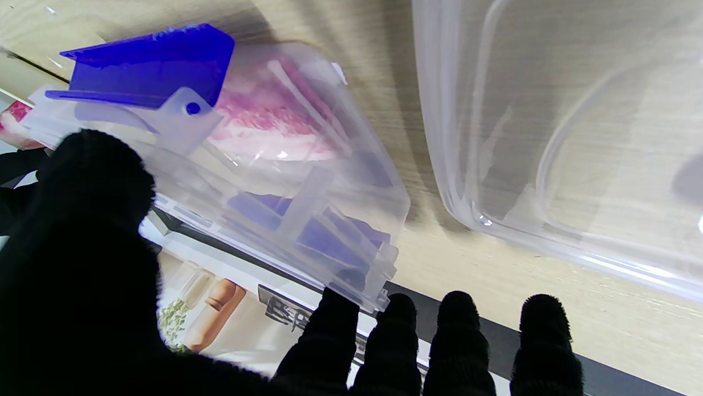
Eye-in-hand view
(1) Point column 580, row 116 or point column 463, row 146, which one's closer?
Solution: Point column 580, row 116
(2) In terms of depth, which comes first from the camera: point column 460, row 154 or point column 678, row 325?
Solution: Point column 460, row 154
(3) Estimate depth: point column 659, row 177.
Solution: 9.0cm
